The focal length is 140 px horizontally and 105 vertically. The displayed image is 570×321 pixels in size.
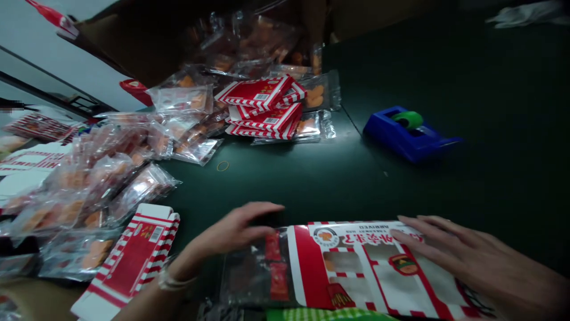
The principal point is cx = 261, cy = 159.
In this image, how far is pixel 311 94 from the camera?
0.446 meters

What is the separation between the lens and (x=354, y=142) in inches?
14.00

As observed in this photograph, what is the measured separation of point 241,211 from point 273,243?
10.0 centimetres

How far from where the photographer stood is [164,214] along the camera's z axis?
377 millimetres

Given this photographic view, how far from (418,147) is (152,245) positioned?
63.7cm

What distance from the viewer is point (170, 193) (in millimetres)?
451

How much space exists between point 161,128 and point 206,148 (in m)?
0.245

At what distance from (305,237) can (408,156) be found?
29.4 centimetres

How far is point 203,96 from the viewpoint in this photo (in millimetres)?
484

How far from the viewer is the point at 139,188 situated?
470 mm

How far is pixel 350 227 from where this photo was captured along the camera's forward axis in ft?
0.766

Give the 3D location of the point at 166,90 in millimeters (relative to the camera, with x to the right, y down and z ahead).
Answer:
(-354, -339, 522)

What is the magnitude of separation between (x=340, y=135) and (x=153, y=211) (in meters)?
0.586

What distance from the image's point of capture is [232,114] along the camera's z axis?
458 millimetres

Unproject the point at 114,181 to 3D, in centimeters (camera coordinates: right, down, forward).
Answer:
(-50.1, 10.2, 47.9)

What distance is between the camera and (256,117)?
42.6cm

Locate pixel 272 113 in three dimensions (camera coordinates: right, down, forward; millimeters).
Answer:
(31, -175, 403)

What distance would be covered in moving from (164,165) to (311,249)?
0.589 meters

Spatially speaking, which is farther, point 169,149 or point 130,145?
point 130,145
